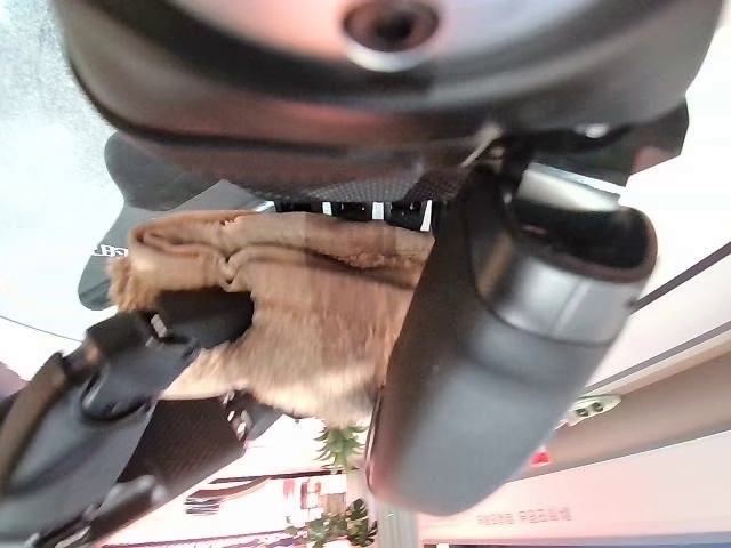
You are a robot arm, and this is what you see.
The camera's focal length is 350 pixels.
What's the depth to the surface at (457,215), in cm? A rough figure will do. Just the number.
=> 7
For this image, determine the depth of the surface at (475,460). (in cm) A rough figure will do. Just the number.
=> 8
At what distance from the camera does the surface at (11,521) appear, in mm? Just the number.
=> 131
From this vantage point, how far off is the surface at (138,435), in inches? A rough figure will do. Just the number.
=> 6
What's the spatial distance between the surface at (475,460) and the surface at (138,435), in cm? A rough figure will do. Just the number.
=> 14
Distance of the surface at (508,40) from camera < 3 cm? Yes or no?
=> No
